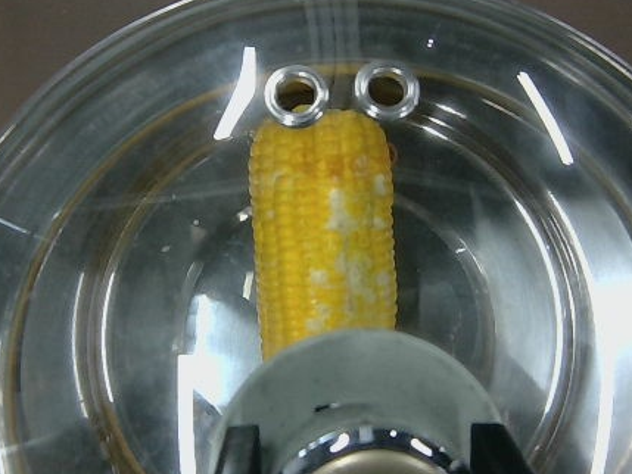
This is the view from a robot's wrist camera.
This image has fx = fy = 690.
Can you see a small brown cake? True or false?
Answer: False
Need depth of the corn at (326, 231) from the camera. Answer in centimetres. Reply in plain English.
Answer: That's 22.9 centimeters.
How far do you reckon the spot at pixel (130, 58) is from the spot at pixel (187, 75)? Answer in centimetres. Reply in plain English.
Answer: About 1.7 centimeters.
